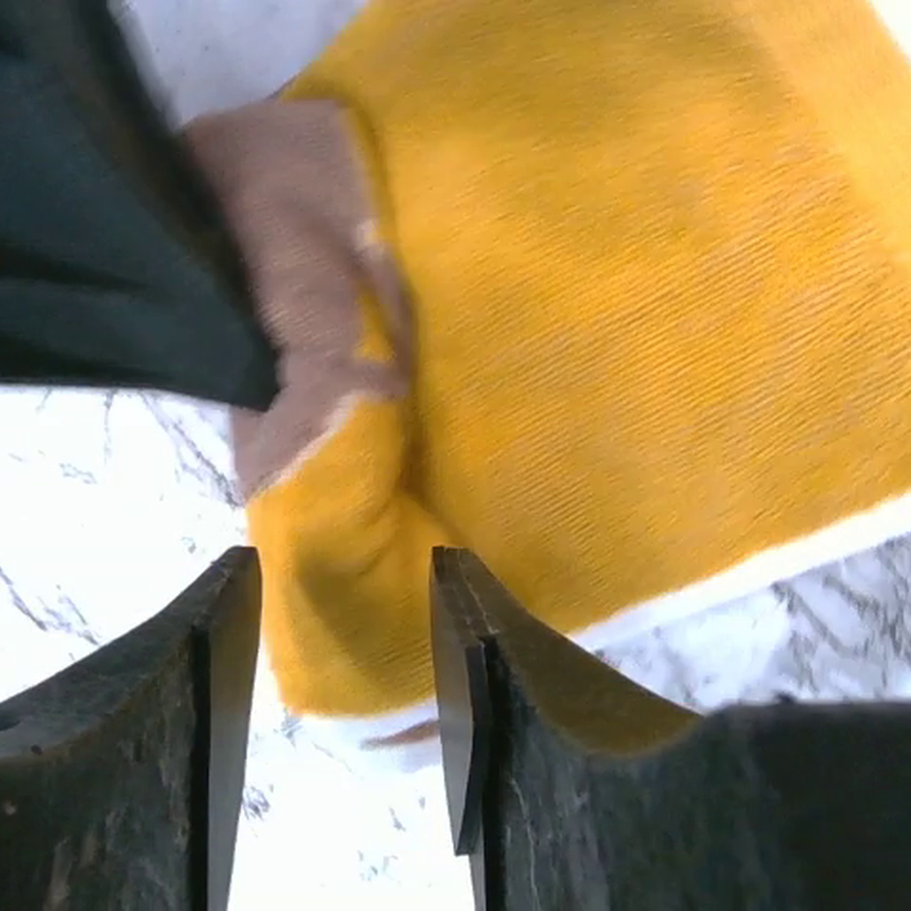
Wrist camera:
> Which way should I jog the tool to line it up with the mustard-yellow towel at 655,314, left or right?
Right.
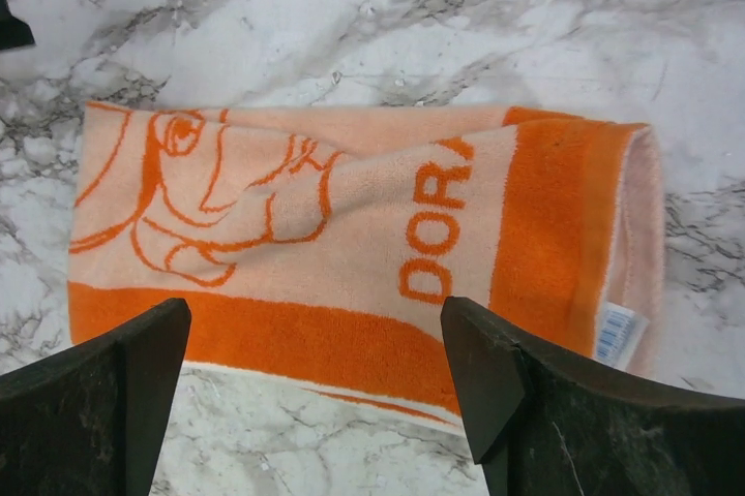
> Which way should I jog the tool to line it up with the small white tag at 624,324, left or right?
Right.
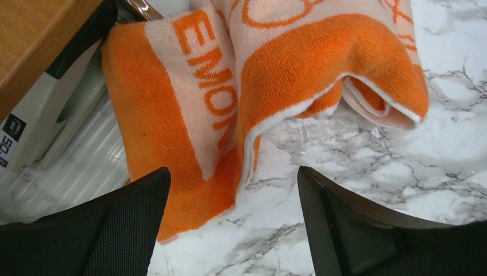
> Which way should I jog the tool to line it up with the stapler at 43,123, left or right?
Left.
